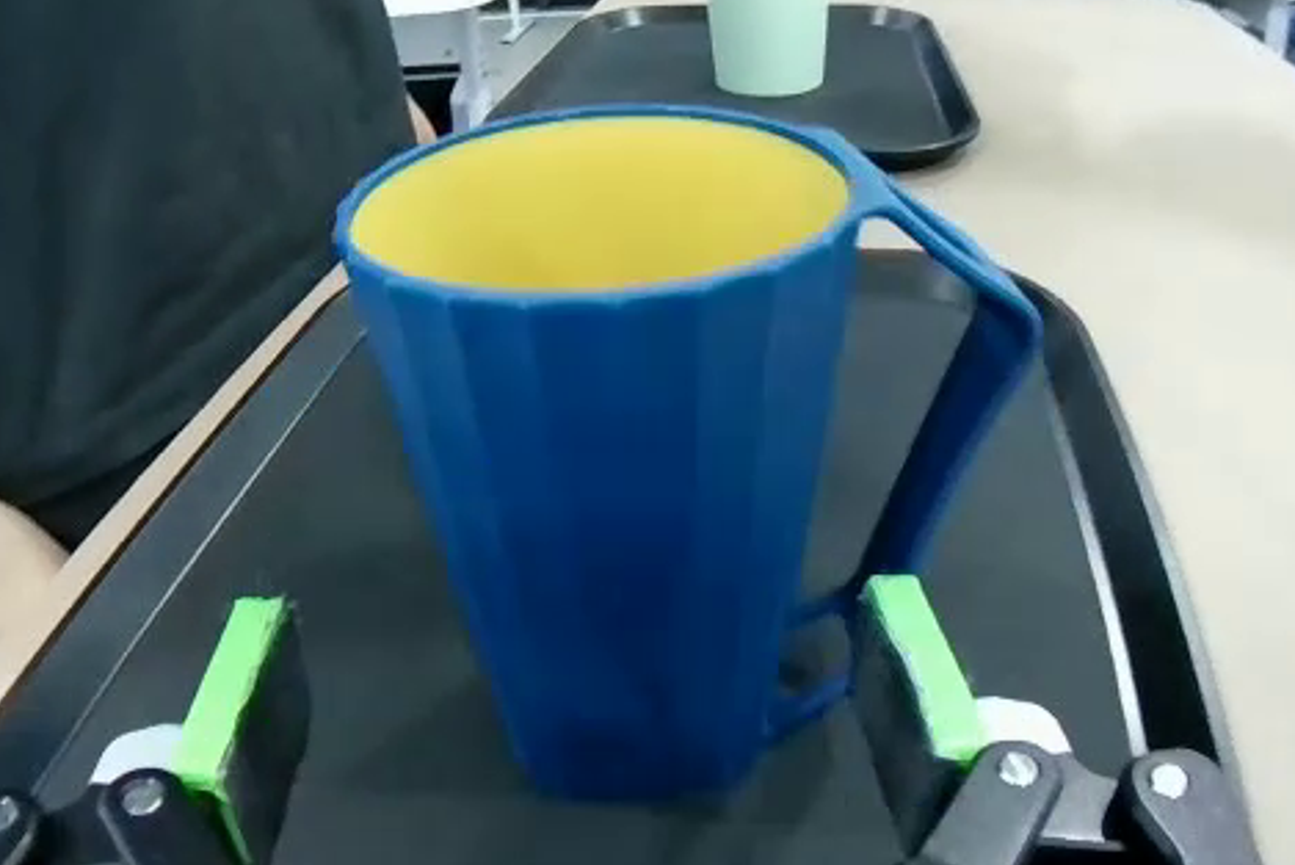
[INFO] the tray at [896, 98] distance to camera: 550 mm
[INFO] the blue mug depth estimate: 114 mm
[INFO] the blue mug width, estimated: 98 mm
